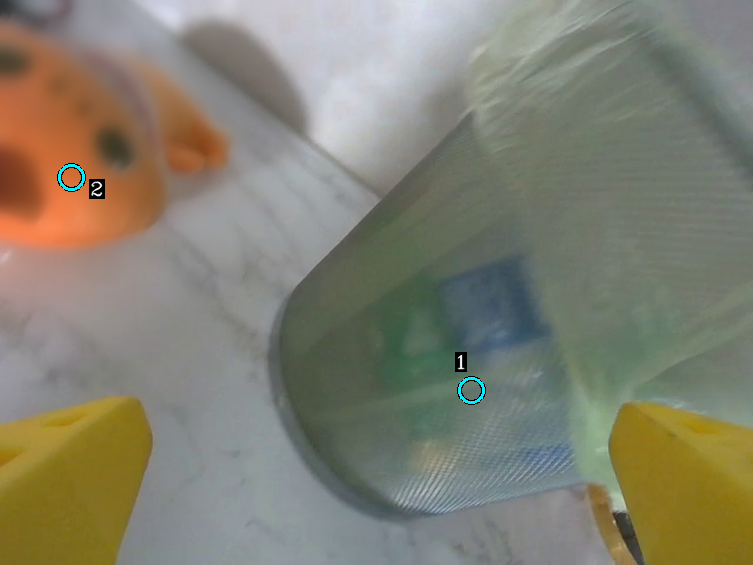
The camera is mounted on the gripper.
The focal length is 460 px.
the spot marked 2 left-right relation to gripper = Left
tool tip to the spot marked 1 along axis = 4 inches
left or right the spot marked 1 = Right
